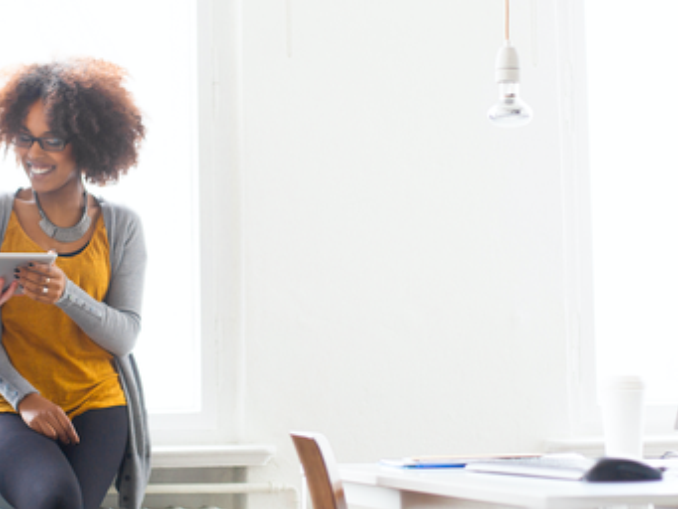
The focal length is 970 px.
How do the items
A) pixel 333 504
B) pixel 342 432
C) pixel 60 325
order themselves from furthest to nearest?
pixel 342 432 > pixel 60 325 > pixel 333 504

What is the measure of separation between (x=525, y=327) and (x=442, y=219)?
0.38 meters

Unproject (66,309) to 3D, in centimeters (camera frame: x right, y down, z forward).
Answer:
(-61, 12, 211)

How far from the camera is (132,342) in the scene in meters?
2.25

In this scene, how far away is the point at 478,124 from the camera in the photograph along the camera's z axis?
2799 millimetres

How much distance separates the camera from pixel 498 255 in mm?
2791

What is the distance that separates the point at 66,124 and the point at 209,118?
421 mm

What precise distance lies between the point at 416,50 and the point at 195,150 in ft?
2.24

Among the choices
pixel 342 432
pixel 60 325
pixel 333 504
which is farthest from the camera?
pixel 342 432

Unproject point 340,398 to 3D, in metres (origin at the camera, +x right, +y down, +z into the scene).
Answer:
(0.00, 0.38, 2.61)

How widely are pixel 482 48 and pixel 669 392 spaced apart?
1152 mm

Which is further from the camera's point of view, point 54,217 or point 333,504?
point 54,217

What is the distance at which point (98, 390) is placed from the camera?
2.19 m

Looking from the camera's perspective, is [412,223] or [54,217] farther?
[412,223]

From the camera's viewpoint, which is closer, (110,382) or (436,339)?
(110,382)

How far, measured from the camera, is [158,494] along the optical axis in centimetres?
244

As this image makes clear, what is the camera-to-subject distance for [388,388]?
266 cm

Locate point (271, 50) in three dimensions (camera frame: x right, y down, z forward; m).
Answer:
(-0.18, -0.55, 2.63)

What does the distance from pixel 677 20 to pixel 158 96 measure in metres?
1.62

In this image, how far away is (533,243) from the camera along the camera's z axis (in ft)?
9.28

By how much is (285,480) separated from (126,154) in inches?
37.1

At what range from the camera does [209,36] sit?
2.64 metres

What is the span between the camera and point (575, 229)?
9.56 feet
